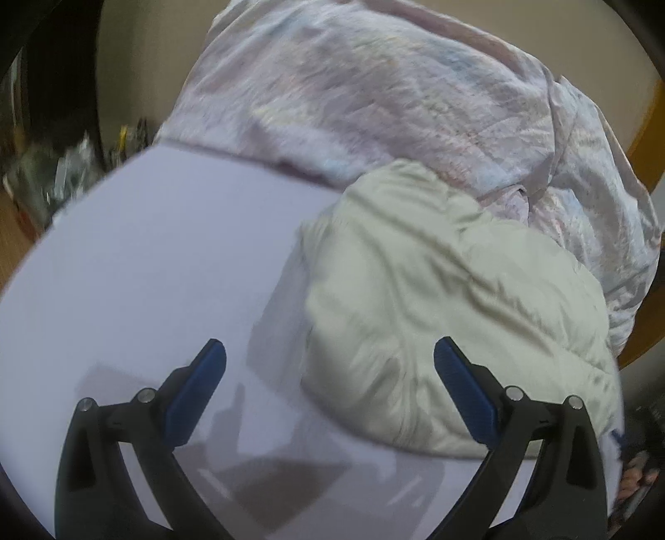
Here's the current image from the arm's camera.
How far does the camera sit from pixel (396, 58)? 21.4 centimeters.
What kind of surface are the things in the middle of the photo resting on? A smooth, pale whitish surface
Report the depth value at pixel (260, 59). 23.6 centimeters.
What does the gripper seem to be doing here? It seems to be reaching toward soft fabric items, perhaps to pick up or fold one.
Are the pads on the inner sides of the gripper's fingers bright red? No, the pads on the gripper's fingers are dark blue.
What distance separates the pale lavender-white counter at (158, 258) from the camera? 18.3 centimeters.
